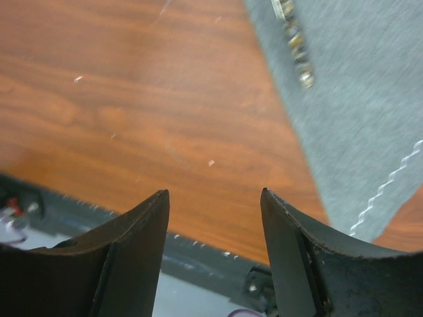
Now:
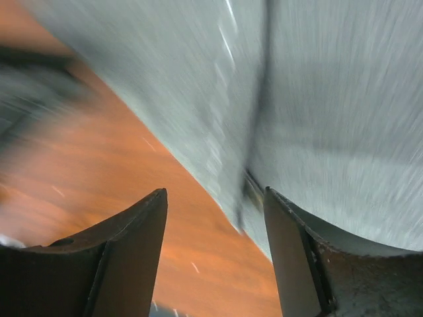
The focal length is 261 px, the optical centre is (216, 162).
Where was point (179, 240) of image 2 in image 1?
[205, 131]
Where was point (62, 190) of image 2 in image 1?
[84, 77]
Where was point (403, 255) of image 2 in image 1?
on the gripper
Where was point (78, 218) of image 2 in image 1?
[88, 115]
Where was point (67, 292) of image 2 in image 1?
on the gripper
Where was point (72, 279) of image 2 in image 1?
on the gripper
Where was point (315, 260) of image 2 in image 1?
on the gripper
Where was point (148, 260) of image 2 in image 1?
on the gripper
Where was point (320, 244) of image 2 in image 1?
on the gripper
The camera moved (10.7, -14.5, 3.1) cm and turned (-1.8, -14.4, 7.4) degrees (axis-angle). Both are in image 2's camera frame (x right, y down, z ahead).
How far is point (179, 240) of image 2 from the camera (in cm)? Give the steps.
Match in image 1: (205, 131)
Lens distortion: small
Without the rotation = (205, 131) rotated by (1.8, 14.4, -7.4) degrees = (267, 119)
Parallax in y = 119 − 240 = -121 px
Pixels from centre = 119 − 162 = -43 px
Depth = (focal length × move down − pixels from centre × move ahead) / parallax = (261 × (-14.5) − (-43) × 3.1) / (-121) = (-3784.5 − (-133.3)) / (-121) = -3651.2 / (-121) = 30.2 cm
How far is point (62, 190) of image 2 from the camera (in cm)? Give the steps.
Match in image 1: (84, 77)
Lens distortion: small
Without the rotation = (84, 77) rotated by (1.8, 14.4, -7.4) degrees = (148, 88)
Parallax in y = 88 − 190 = -102 px
Pixels from centre = 88 − 162 = -74 px
Depth = (focal length × move down − pixels from centre × move ahead) / parallax = (261 × (-14.5) − (-74) × 3.1) / (-102) = (-3784.5 − (-229.4)) / (-102) = -3555.1 / (-102) = 34.9 cm
